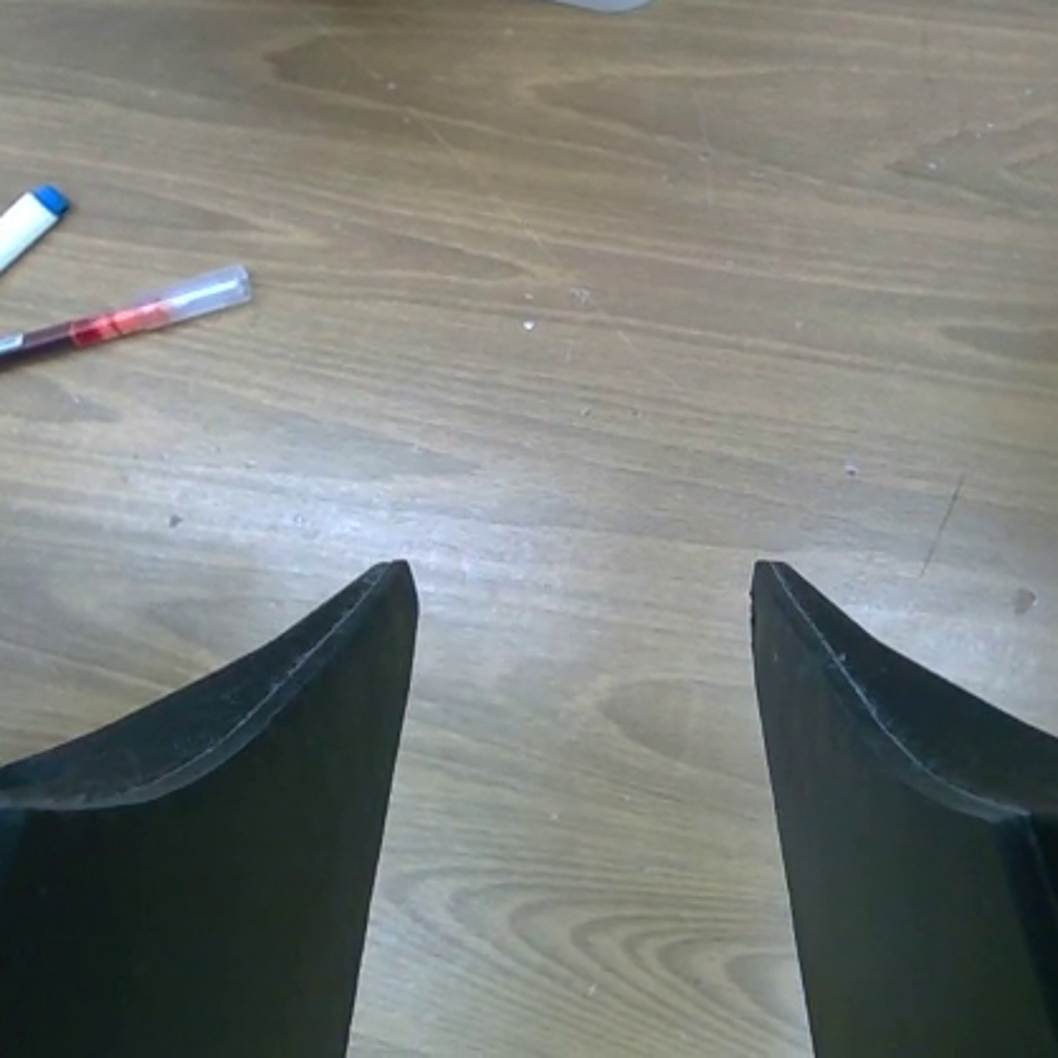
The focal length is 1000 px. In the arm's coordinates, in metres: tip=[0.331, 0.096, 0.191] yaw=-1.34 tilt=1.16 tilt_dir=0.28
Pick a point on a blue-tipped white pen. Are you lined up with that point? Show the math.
Blue-tipped white pen: pixel (41, 208)
Spot straight below the gripper: (657, 671)
Error right in the image ≈ -0.228 m
Error up in the image ≈ 0.173 m
Image right, in the arm's axes = (cos(yaw), sin(yaw)) = (cos(-1.34), sin(-1.34)) = (0.229, -0.973)
Image up, in the arm's axes = (-sin(yaw), cos(yaw)) = (0.973, 0.229)
Move = error right * image right + error up * image up = -0.228 * (0.229, -0.973) + 0.173 * (0.973, 0.229) = (0.116, 0.261) m
Goal = tip + move = (0.331, 0.096) + (0.116, 0.261) = (0.447, 0.357) m
Length of the move = sqrt(0.116^2 + 0.261^2) = 0.286 m
Lined up (within 0.02 m)? 0.286 >= 0.02, so no
